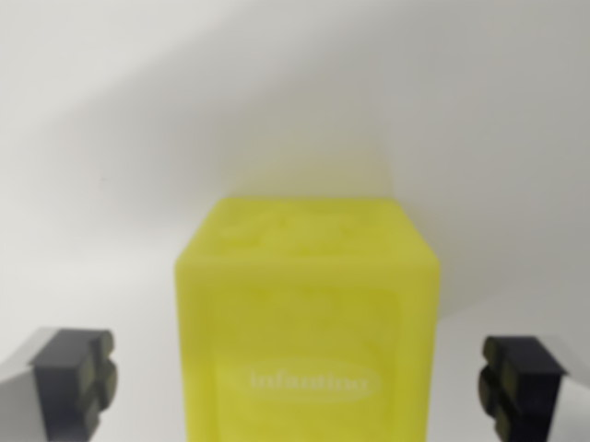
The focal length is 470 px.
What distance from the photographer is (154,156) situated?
0.448 feet

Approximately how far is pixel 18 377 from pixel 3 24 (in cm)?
9.5

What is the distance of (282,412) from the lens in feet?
0.328

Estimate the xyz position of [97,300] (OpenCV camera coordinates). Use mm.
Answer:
(-66, 25, 150)

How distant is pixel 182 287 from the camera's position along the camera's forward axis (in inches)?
3.54

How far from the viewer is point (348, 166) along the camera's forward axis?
13.7 centimetres

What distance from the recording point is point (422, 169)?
13.7 centimetres

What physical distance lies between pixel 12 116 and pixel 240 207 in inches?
2.76

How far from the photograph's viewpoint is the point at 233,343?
0.094 meters

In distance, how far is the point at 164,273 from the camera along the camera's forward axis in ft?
0.484

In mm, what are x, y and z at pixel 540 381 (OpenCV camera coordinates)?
(47, 32, 94)

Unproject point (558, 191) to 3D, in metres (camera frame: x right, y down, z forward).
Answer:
(0.075, -0.009, 0.139)

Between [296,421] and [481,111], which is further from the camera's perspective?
[481,111]

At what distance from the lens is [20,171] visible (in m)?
0.138

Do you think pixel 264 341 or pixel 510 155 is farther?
pixel 510 155

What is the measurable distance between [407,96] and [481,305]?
70mm

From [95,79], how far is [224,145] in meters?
0.039

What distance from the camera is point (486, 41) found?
12.7 centimetres

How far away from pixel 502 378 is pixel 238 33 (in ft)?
0.352

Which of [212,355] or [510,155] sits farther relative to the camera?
[510,155]

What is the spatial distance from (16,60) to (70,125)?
2.2cm
